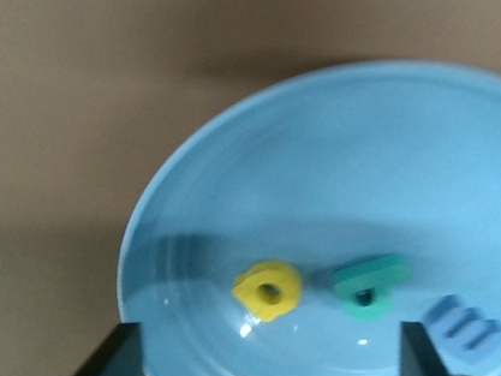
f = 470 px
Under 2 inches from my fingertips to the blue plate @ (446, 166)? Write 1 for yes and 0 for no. 0
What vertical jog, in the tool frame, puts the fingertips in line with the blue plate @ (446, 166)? up by 2.3 inches
